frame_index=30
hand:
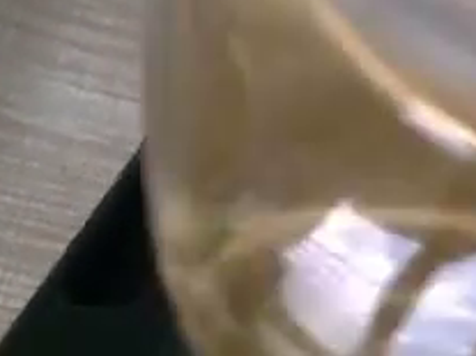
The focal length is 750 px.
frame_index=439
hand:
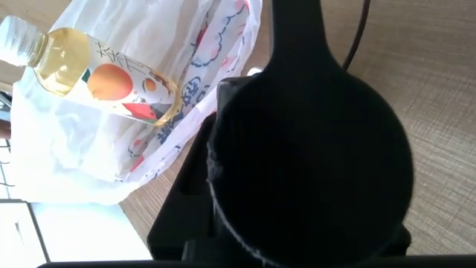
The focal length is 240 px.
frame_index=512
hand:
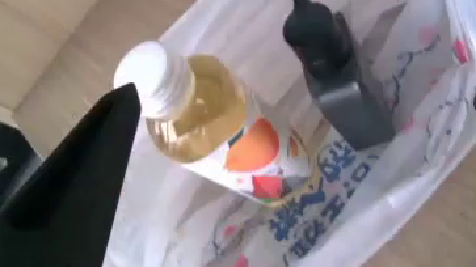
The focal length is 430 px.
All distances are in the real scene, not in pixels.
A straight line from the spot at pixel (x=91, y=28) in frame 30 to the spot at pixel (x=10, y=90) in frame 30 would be 2.6 cm long.
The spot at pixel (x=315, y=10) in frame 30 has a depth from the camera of 19.0 cm.
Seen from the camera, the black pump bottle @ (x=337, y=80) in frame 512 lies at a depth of 26.4 cm.
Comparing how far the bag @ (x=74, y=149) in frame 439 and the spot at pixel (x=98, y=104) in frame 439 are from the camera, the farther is the bag @ (x=74, y=149) in frame 439.
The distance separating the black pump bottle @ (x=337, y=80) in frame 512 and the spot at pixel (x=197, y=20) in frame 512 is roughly 10.8 cm.
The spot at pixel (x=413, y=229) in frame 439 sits 16.7 cm from the camera.
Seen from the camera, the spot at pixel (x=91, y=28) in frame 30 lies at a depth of 21.1 cm.
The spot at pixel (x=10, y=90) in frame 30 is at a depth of 21.0 cm.
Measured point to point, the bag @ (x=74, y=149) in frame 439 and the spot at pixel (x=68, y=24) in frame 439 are 16.6 cm apart.
